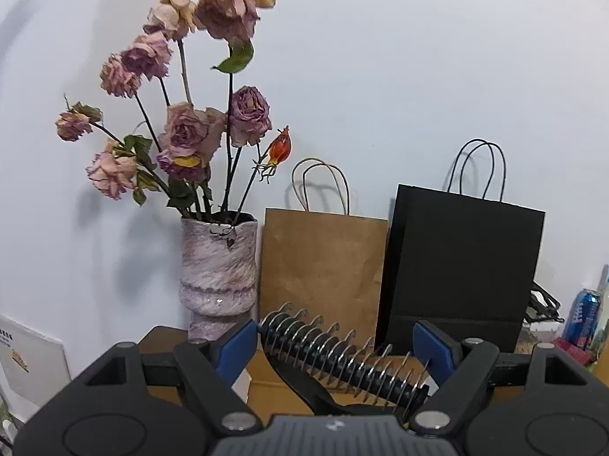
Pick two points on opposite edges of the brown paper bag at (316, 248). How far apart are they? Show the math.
Physical size ≈ 20.2 cm
Opposite edges: (262, 242), (383, 256)
Size in the image = √((383 − 262)² + (256 − 242)²) = 122 px
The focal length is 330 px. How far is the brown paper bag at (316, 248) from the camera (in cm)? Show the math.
Depth = focal length × physical size / size in the image = 330 × 20.2 / 122 = 54.6 cm
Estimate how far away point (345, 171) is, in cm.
56.1
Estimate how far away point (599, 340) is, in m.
0.594
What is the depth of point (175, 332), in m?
0.567
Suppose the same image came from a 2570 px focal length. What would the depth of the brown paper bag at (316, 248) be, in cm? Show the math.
Depth = focal length × physical size / size in the image = 2570 × 20.2 / 122 = 425.5 cm
